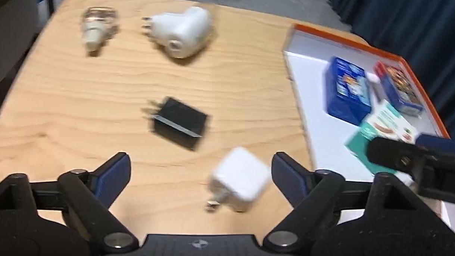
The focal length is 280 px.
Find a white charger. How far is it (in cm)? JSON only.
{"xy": [240, 184], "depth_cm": 20.4}
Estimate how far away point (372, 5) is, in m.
1.24
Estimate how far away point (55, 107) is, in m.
0.25
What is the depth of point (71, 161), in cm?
21.4
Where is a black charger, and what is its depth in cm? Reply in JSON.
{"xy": [181, 122], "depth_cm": 24.3}
